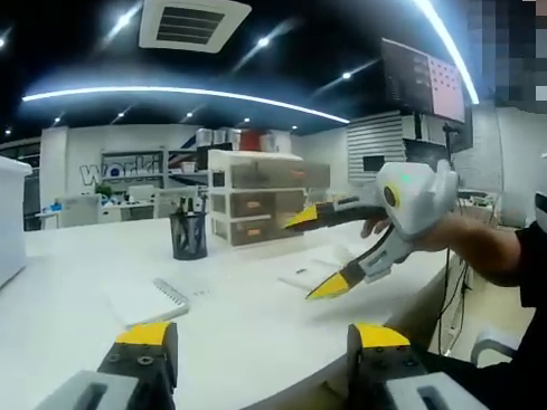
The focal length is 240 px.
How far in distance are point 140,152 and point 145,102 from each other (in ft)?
3.978

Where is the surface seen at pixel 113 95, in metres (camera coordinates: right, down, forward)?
(-2.868, -2.031, 3.224)

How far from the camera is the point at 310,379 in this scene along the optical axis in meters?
0.157

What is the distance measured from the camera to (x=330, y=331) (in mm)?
222

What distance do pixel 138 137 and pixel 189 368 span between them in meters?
5.608

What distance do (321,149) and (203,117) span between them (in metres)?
3.109

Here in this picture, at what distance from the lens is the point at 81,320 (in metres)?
0.195

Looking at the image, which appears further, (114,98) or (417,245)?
(114,98)

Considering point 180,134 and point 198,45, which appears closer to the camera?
point 198,45

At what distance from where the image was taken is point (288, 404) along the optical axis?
14.0 cm

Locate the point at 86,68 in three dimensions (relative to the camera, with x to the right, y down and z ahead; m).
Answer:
(-2.578, -1.960, 2.100)

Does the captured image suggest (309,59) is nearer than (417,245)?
No

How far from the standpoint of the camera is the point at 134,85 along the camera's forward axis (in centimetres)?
289.5

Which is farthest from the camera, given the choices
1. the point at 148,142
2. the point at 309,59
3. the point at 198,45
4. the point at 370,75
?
the point at 148,142

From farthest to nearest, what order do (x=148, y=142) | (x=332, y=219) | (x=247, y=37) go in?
1. (x=148, y=142)
2. (x=247, y=37)
3. (x=332, y=219)

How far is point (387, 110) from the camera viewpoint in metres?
4.660

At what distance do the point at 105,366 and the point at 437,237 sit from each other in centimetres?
31.6

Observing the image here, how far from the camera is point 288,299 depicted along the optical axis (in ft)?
0.986

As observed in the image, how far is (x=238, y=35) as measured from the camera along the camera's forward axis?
2.296 meters

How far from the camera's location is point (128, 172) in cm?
443.2

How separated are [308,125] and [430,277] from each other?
625.3cm

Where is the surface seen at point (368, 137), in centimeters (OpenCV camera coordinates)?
(220.1, -155.5, 500.2)

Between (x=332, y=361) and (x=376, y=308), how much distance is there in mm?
114
